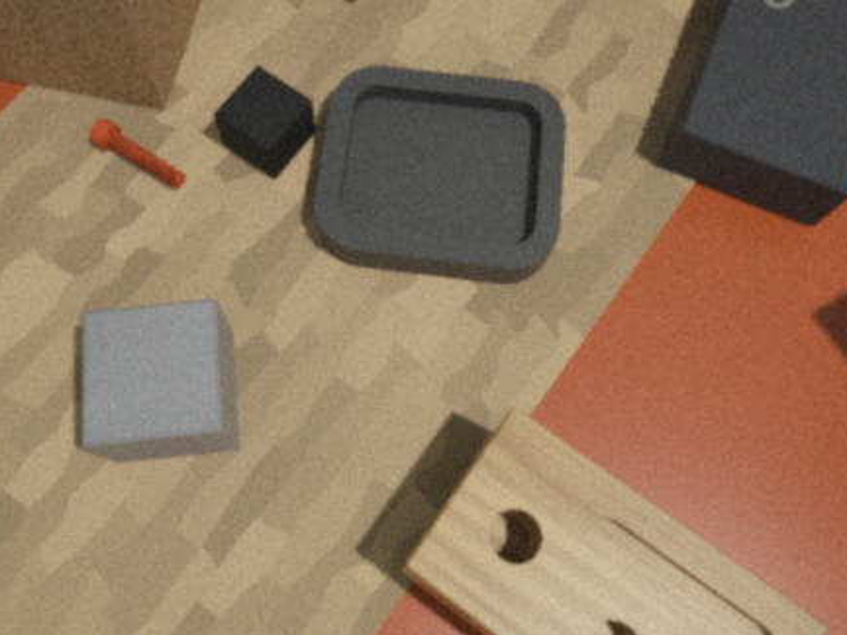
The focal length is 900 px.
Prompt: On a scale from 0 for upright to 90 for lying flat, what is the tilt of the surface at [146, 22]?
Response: 0 deg.

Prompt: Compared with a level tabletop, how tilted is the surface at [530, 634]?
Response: 0 deg.

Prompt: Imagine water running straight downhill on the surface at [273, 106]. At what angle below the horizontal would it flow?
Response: 0 deg.

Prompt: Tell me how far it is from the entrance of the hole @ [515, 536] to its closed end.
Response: 0.020 meters.

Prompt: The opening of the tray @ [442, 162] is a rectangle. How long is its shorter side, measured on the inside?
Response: 0.050 meters.

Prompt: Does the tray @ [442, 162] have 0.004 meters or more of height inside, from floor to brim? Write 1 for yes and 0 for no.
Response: 1

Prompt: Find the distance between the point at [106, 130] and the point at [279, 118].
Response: 0.059 meters.

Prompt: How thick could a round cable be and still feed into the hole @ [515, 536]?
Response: 0.013 meters.

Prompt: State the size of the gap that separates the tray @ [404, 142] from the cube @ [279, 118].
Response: 0.005 meters.

